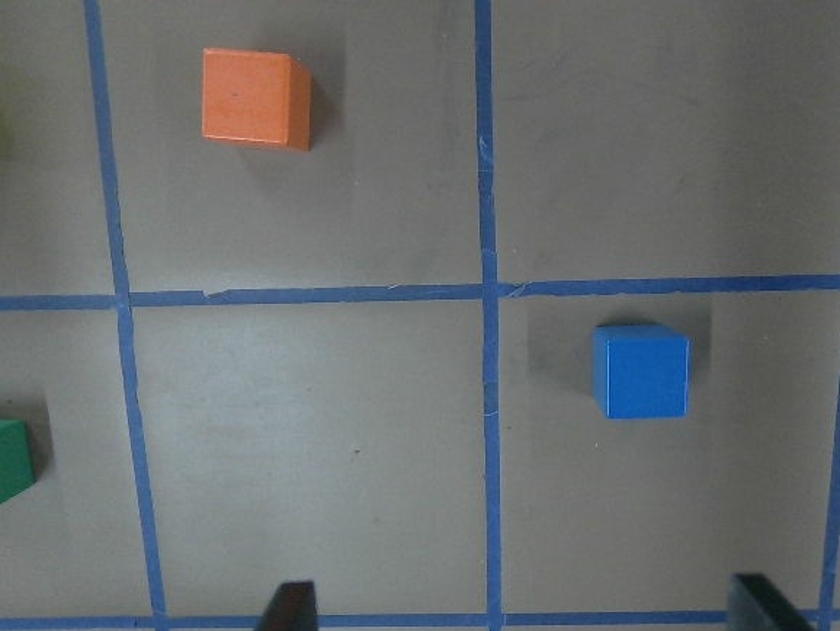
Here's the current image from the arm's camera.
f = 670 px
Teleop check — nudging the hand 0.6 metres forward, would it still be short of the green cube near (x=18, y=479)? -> No
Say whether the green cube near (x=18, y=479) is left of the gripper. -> Yes
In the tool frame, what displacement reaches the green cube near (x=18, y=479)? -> Left by 0.321 metres, down by 0.058 metres, forward by 0.295 metres
